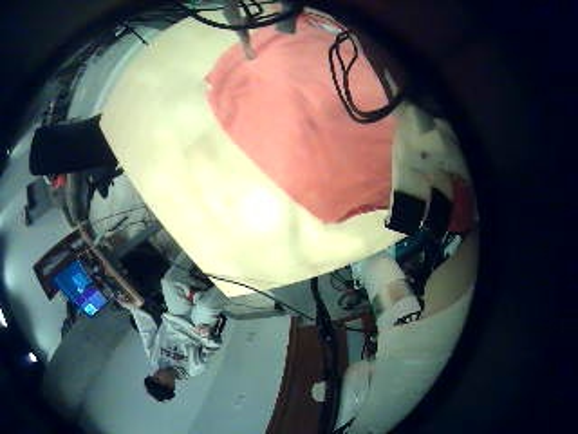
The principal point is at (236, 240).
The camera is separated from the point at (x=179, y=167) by 245 mm.
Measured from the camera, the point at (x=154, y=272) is 1693 mm away.
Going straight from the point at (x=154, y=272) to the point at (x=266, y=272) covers 1871 mm.
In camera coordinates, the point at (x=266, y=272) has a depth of 321 mm.
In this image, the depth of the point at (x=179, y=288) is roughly 979 mm.
